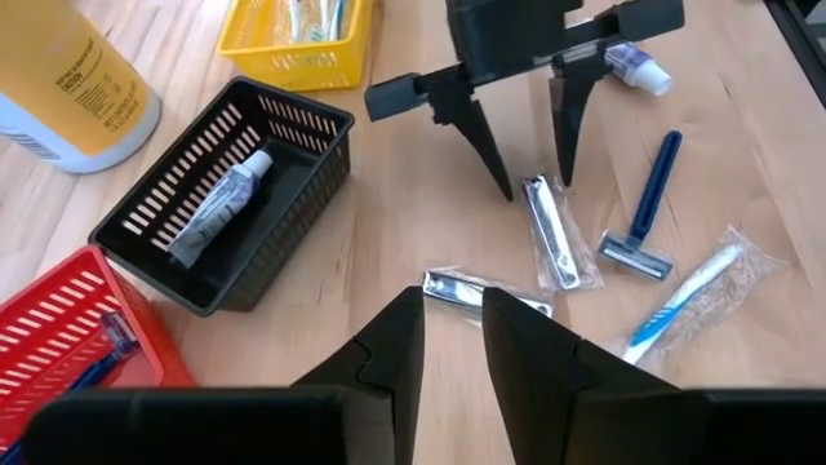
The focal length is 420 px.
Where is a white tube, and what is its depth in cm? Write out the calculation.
Pixel: (230, 194)
Edge pixels: (177, 257), (265, 154)
Span in pixels = √((265 − 177)² + (257 − 154)²) = 135 px
Physical span ≈ 9.7 cm
Depth = focal length × physical span / span in pixels = 420 × 9.7 / 135 = 30.2 cm
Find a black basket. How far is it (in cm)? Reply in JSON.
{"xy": [256, 116], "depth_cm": 32.7}
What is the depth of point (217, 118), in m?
0.305
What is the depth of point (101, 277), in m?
0.266
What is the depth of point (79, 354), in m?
0.280
